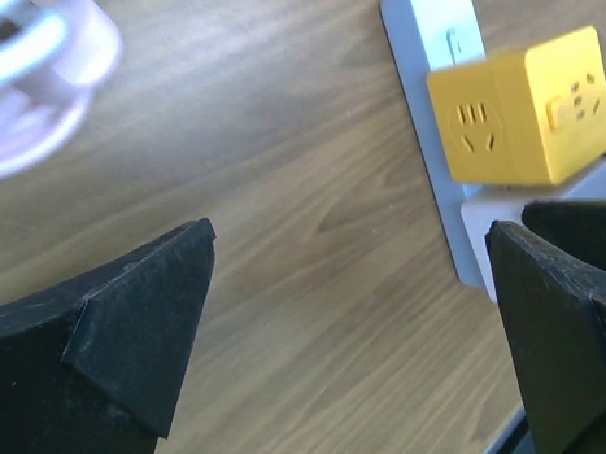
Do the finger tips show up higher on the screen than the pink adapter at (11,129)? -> no
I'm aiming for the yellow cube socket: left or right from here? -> right
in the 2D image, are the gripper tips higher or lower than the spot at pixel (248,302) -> higher
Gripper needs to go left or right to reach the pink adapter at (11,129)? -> left
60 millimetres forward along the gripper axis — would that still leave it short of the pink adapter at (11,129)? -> no
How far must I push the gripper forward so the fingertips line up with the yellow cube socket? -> 72 millimetres
